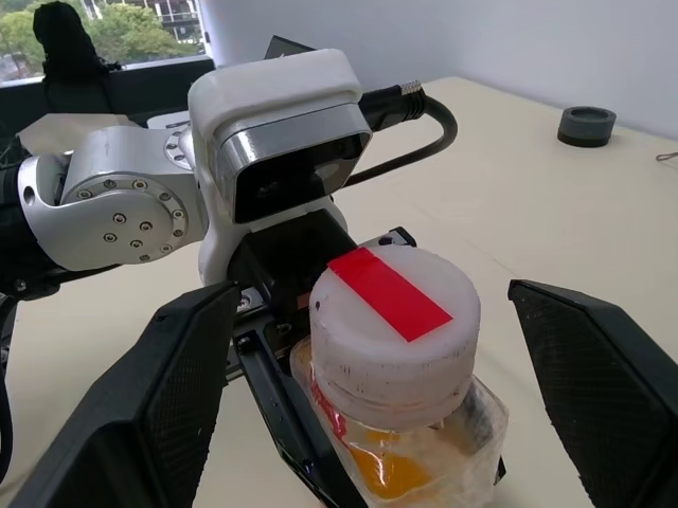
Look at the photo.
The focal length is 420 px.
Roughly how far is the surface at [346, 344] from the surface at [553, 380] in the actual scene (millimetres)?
About 44 millimetres
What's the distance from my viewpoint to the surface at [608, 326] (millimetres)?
About 72 millimetres
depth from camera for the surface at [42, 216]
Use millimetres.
About 183 millimetres
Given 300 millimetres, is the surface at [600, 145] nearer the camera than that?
No
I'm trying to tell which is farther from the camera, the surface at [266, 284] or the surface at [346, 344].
The surface at [266, 284]
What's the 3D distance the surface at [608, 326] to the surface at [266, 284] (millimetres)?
About 101 millimetres
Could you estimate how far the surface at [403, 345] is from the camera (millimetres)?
About 93 millimetres
